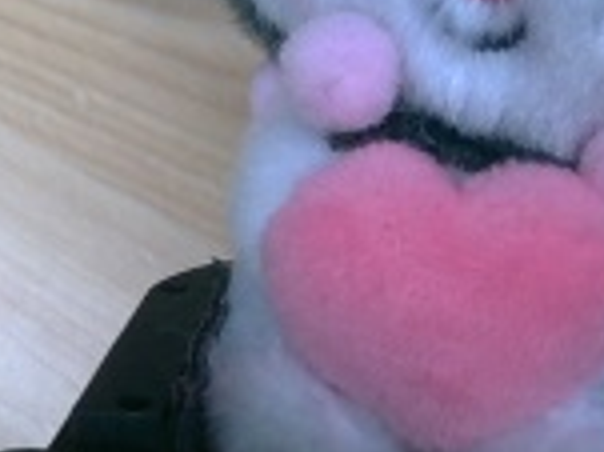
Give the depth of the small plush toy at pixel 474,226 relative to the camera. approximately 5.8 centimeters
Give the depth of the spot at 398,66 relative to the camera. approximately 6.2 centimeters
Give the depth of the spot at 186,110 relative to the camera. approximately 19.6 centimeters
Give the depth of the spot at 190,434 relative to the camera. approximately 7.0 centimeters
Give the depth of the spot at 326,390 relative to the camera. approximately 6.3 centimeters
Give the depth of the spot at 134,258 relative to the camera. approximately 19.6 centimeters
